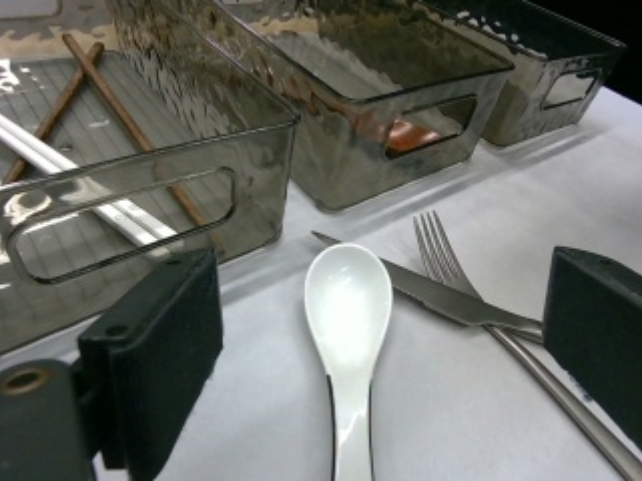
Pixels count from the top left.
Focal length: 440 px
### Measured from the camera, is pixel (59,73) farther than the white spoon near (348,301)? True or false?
True.

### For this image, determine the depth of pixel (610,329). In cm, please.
The camera is 7.4 cm from pixel (610,329).

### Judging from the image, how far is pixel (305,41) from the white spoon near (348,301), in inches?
I get 13.5 in.

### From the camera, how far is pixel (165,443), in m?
0.072 m from the camera.

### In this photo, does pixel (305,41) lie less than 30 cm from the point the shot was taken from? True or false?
False.

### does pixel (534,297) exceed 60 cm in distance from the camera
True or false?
False.

